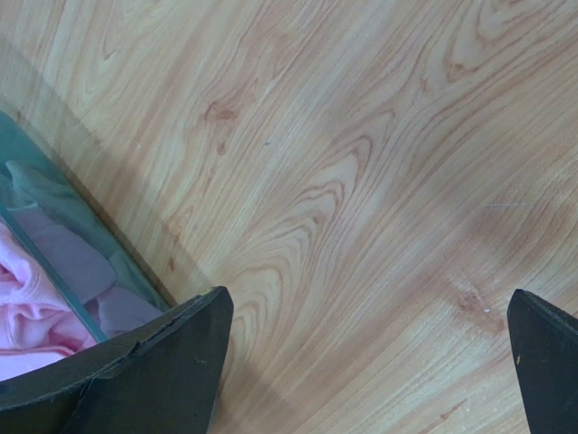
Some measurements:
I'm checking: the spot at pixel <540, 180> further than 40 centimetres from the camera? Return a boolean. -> false
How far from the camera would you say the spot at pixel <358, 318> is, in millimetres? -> 277 millimetres
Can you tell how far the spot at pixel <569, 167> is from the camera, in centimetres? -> 20 centimetres
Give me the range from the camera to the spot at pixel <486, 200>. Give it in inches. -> 9 inches
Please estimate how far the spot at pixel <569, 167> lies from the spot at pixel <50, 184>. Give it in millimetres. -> 323 millimetres
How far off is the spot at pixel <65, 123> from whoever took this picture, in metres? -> 0.39 metres
